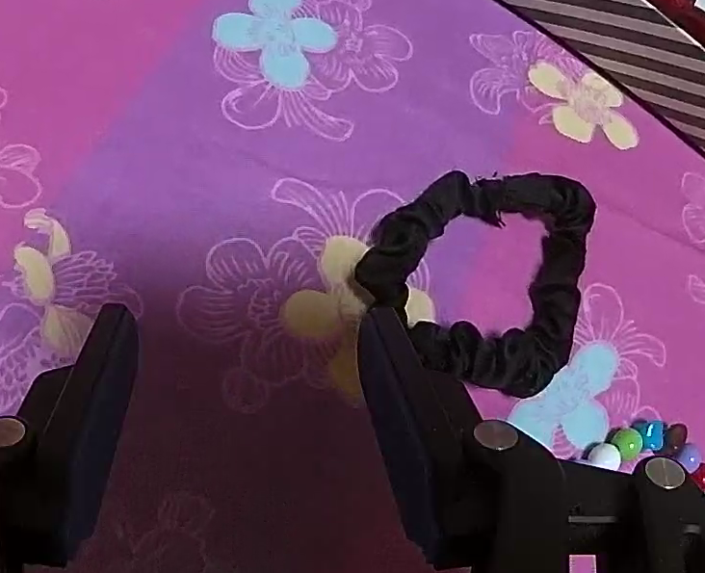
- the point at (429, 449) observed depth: 8.5 cm
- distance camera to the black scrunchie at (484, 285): 16.1 cm
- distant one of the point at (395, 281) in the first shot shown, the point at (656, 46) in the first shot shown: The point at (656, 46) in the first shot shown
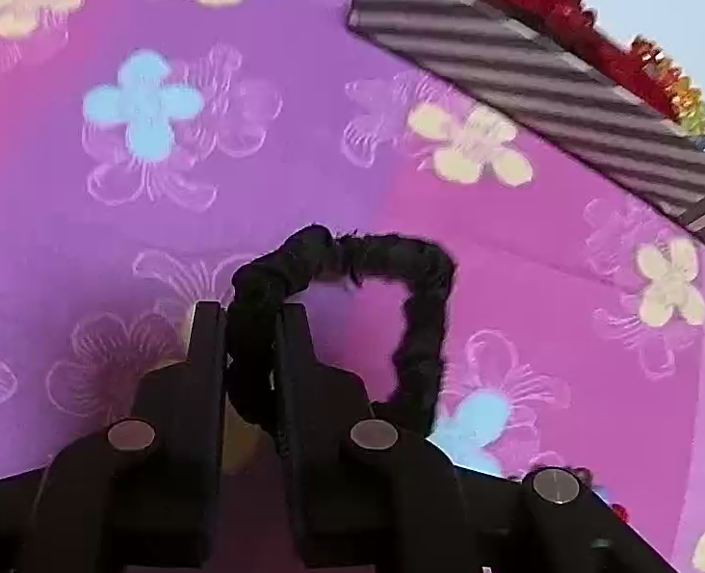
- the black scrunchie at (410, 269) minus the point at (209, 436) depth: 8.6 cm
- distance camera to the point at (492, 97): 20.0 cm
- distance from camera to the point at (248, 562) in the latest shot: 13.4 cm
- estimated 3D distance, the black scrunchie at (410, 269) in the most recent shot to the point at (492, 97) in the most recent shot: 7.8 cm
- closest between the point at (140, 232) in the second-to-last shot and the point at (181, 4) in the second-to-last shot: The point at (140, 232) in the second-to-last shot
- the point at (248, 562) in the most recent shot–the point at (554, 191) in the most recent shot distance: 15.1 cm
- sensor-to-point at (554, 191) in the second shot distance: 19.8 cm
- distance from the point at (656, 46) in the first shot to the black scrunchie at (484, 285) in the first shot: 10.5 cm
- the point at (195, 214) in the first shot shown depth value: 14.8 cm
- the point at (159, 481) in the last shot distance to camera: 7.1 cm
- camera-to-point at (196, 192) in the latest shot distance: 16.7 cm
